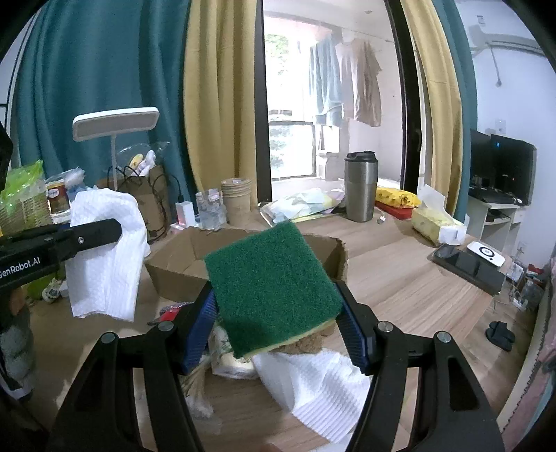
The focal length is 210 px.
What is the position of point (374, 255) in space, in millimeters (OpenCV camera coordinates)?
(184, 51, 363)

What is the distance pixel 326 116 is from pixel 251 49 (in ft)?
3.63

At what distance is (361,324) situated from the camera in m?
0.08

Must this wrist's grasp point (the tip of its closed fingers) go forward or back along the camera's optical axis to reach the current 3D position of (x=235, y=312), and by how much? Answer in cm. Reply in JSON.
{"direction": "back", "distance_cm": 3.2}

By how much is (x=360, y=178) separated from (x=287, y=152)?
1.96 metres

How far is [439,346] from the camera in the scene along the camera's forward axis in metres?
0.05

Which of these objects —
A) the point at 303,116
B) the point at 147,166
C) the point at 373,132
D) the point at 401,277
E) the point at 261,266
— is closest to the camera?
the point at 261,266

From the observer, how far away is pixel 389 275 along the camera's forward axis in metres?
0.30

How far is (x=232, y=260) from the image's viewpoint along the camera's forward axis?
0.381 feet

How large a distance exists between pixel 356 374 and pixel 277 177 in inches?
90.67

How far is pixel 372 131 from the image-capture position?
1497 mm

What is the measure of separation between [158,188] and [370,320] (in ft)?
1.73

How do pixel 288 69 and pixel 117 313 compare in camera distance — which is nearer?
pixel 117 313

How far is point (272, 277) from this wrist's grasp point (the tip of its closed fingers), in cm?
2.5

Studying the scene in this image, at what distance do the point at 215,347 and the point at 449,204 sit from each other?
3.242 ft

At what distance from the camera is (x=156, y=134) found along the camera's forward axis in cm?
45.0

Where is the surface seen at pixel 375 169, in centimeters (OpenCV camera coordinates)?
(24.0, -13.6, 45.4)

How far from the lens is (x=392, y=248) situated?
0.38 metres

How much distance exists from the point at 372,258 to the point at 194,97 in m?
0.56

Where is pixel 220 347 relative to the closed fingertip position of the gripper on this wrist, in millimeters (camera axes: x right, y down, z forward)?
(-49, 71, 38)

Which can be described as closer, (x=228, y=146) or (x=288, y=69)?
(x=228, y=146)

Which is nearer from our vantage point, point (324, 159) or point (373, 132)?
point (373, 132)

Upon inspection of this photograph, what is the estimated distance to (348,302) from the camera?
0.09 metres

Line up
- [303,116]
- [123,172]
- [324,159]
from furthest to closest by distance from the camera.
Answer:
1. [324,159]
2. [303,116]
3. [123,172]

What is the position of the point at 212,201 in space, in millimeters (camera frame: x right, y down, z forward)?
(-131, -55, 445)

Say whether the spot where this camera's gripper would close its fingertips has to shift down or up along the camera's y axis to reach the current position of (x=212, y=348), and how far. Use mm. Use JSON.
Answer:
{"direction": "down", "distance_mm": 75}

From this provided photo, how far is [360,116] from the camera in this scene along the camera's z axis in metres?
1.34
